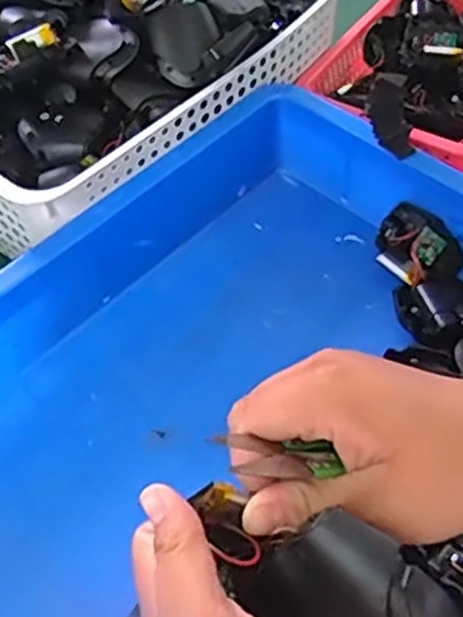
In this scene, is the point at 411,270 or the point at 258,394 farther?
the point at 411,270

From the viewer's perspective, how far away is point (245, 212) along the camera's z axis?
0.587m

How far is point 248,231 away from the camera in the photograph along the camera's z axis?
0.578 metres

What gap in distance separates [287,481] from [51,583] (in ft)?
0.698

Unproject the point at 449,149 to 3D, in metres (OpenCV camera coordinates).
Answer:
(0.160, -0.117, 0.543)

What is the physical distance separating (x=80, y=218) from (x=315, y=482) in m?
0.264

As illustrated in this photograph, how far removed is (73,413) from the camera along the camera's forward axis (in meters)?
0.503

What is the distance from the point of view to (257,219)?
58.4cm

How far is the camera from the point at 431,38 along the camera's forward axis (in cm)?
61.0

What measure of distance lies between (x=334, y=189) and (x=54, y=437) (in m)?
0.271

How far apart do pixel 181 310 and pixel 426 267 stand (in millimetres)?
176

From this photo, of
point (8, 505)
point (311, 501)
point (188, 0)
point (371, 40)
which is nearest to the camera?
point (311, 501)

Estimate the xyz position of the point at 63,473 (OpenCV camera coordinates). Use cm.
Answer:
(-10.2, 9.8, 48.9)

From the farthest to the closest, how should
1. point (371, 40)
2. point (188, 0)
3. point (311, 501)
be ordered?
point (371, 40) → point (188, 0) → point (311, 501)

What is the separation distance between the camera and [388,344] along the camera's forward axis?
1.682 feet

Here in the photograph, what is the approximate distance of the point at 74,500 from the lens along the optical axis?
1.583 feet

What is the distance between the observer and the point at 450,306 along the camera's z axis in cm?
50.3

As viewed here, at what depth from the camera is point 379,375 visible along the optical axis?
31.1 centimetres

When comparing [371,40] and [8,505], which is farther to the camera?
[371,40]

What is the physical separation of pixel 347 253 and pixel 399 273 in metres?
0.051

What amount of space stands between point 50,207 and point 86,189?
0.026 metres

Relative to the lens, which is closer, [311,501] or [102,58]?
[311,501]

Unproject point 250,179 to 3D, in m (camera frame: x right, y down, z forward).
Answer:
(0.015, -0.104, 0.596)
